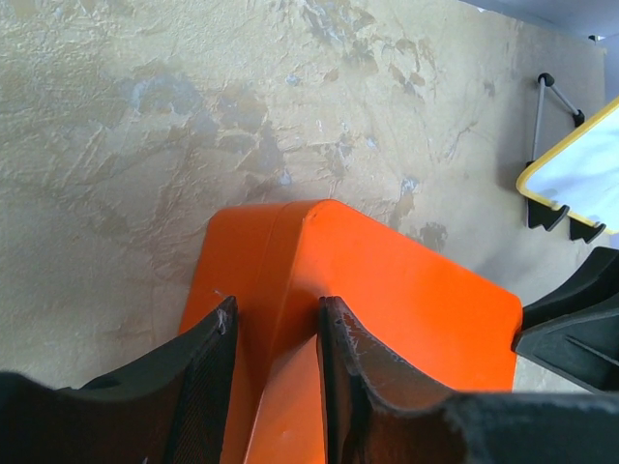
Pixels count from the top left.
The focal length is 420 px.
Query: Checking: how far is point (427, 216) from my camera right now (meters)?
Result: Around 0.312 m
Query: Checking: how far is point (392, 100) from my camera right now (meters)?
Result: Around 0.282 m
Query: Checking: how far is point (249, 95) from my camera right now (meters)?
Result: Around 0.205 m
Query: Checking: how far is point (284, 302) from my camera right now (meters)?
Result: Around 0.138 m
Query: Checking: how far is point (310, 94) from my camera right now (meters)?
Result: Around 0.233 m
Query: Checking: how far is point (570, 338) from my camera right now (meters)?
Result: Around 0.264 m
